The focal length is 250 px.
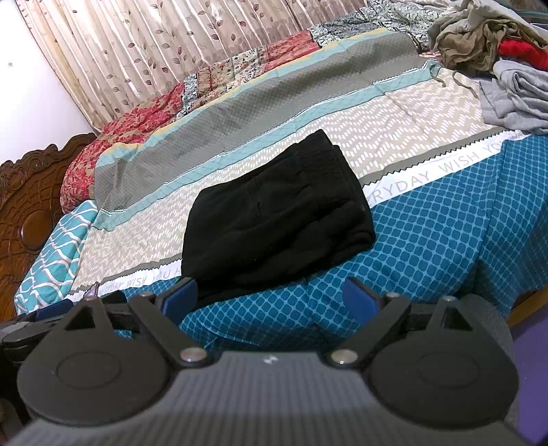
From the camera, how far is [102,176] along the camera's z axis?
90.5 centimetres

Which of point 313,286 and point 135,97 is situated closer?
point 313,286

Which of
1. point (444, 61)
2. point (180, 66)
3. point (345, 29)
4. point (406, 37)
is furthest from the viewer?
point (180, 66)

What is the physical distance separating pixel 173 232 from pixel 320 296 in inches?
14.75

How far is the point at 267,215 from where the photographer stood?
0.292 m

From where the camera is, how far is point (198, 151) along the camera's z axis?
2.615ft

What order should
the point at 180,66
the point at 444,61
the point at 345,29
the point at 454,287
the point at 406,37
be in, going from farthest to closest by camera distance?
the point at 180,66 → the point at 345,29 → the point at 406,37 → the point at 444,61 → the point at 454,287

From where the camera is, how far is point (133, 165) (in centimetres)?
90.4

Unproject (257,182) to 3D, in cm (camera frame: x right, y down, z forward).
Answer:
(-1.7, -5.7, 35.5)

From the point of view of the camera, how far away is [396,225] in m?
0.267

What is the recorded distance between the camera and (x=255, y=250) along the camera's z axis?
0.924ft

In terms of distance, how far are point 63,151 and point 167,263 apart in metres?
1.298

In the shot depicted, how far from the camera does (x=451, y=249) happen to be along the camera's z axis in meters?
0.213

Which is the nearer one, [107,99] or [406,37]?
[406,37]

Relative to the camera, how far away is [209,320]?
0.310 meters

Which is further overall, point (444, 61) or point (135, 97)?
point (135, 97)

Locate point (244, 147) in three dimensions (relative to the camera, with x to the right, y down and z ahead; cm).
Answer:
(-6.9, -20.1, 66.6)

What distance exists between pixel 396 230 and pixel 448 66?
0.497 meters

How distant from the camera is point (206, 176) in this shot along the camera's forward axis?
65.7cm

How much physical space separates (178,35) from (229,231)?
4.569 feet

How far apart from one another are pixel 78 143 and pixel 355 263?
5.537 ft

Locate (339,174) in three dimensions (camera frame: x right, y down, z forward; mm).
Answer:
(86, -60, 303)

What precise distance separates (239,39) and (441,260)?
1.479m
